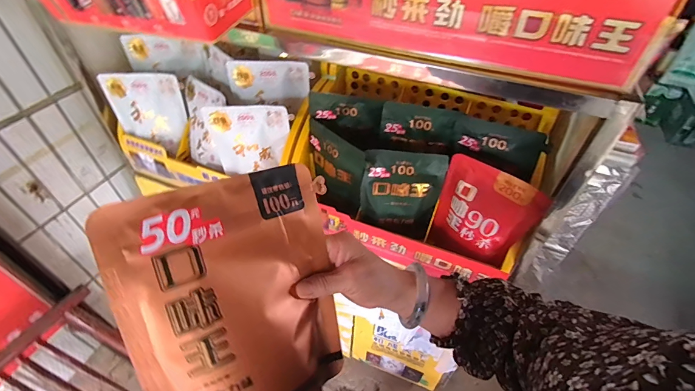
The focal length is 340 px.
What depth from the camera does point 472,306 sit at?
0.352 m

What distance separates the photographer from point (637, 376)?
0.172 metres

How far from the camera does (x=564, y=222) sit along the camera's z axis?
2.752 ft

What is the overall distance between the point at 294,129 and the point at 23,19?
0.594 m

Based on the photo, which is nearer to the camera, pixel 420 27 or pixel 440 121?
pixel 420 27

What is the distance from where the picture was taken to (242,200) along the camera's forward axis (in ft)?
0.929

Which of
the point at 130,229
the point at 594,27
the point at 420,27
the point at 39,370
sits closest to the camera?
the point at 130,229

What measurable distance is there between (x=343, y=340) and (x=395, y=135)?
72.9cm

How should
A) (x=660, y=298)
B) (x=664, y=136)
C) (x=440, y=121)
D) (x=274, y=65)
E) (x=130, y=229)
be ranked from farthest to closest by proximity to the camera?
(x=664, y=136), (x=660, y=298), (x=274, y=65), (x=440, y=121), (x=130, y=229)

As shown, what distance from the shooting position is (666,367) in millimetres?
165

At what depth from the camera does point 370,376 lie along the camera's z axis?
1164 millimetres

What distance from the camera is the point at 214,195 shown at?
0.274m

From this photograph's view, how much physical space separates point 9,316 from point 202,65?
77.9 cm

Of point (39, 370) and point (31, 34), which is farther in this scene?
point (39, 370)

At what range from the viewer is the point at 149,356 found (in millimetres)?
250

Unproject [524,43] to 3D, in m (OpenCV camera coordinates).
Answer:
(0.205, -0.177, 0.399)

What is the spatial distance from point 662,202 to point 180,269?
1803 millimetres

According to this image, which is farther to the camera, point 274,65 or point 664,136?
point 664,136

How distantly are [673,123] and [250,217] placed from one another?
2047 millimetres

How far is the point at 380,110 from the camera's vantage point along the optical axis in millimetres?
660

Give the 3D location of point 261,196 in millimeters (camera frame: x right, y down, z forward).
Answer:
(-73, 1, 293)

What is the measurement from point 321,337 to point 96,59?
90.6 centimetres

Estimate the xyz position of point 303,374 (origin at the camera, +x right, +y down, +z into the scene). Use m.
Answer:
(-0.040, 0.163, 0.313)
